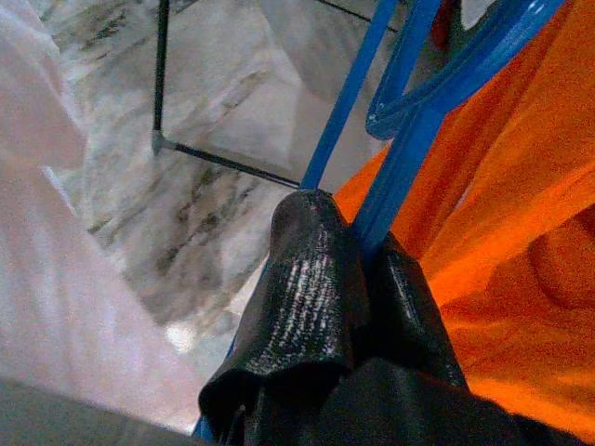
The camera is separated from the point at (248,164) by 0.888 metres.
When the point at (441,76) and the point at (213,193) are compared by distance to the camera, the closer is the point at (441,76).
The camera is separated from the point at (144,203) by 0.849 metres.
